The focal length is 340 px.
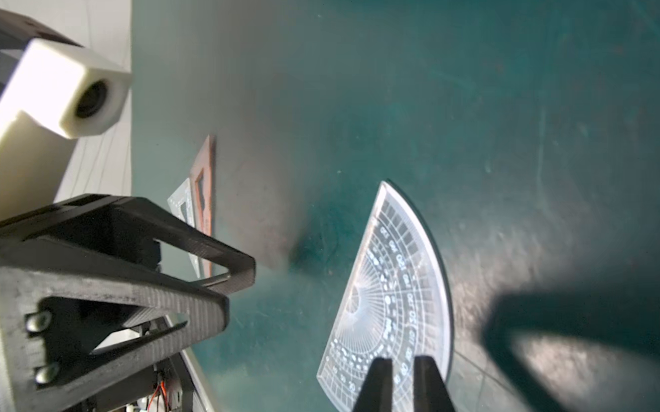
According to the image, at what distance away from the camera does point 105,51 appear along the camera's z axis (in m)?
0.59

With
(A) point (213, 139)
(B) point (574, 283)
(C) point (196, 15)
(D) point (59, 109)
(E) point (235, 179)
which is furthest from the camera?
(C) point (196, 15)

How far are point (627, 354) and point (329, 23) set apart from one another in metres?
0.17

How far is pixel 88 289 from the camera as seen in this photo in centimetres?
15.4

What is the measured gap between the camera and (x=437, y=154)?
0.11 meters

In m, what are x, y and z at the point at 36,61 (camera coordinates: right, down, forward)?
(-0.110, -0.052, 0.149)

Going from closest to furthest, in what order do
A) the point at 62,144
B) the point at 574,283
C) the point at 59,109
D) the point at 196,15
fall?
the point at 574,283, the point at 59,109, the point at 62,144, the point at 196,15

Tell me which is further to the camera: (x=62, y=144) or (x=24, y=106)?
(x=62, y=144)

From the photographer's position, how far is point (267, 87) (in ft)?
0.72

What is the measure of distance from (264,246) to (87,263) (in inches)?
3.58

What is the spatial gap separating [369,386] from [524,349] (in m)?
0.05

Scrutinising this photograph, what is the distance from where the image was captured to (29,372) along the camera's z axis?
6.17 inches

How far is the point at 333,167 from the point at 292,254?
0.199 ft

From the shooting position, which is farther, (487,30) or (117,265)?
(117,265)

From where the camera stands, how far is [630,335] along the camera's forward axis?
2.77 inches

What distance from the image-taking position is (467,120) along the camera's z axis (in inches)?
4.09

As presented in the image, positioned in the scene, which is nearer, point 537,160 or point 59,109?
point 537,160

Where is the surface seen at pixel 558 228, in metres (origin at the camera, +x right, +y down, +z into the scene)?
(0.063, 0.006, 0.082)

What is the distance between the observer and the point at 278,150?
0.21 meters

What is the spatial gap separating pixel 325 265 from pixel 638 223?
13.2cm

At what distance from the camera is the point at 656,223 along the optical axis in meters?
0.07

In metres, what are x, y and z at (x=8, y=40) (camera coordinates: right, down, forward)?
(-0.119, -0.059, 0.150)

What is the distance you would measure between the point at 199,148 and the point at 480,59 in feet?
0.93
